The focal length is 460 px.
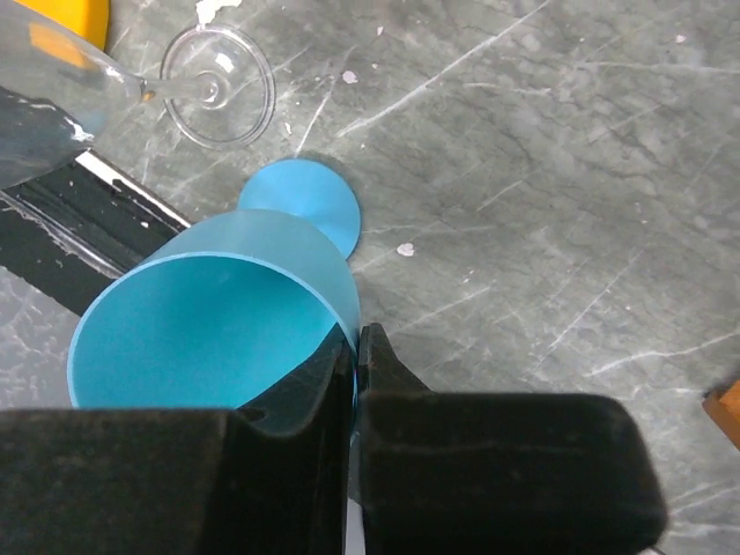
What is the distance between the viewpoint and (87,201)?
30.1 centimetres

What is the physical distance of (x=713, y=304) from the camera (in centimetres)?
27.7

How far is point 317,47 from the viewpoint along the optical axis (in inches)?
9.85

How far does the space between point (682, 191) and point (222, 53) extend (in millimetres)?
273

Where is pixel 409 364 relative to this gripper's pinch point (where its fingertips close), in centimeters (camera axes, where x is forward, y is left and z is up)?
(17.0, -2.5, -4.7)

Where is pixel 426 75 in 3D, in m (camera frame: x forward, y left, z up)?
(0.249, -0.026, 0.109)

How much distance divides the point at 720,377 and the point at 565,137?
0.192 metres

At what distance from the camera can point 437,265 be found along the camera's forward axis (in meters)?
0.289

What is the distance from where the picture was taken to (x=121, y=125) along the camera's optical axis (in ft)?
0.918

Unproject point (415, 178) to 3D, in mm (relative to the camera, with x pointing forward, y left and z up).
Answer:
(271, -22, 57)

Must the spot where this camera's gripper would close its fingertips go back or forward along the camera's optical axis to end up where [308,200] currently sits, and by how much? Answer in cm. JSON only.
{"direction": "forward", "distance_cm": 12.3}

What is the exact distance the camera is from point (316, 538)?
0.068 metres

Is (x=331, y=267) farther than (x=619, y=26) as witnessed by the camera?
No

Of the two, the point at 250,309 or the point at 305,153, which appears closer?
the point at 250,309

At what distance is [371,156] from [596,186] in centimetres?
13.1

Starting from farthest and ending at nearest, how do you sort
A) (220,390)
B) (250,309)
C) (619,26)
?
(619,26) > (250,309) > (220,390)

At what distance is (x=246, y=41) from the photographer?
0.831ft

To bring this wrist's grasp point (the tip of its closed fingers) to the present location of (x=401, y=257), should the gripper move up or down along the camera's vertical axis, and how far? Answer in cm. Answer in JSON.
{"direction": "up", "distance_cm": 2.8}

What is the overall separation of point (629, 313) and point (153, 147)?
1.043 ft

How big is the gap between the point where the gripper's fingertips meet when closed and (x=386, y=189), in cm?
14.3

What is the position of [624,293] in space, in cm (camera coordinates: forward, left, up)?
(28.1, -15.3, -1.2)

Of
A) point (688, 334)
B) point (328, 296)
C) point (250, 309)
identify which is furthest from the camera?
point (688, 334)

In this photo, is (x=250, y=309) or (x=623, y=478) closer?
(x=623, y=478)

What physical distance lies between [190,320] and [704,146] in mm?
273

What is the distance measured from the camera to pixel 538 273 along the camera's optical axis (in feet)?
0.929

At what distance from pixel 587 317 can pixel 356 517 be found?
0.263m

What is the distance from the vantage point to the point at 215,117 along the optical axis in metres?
0.271
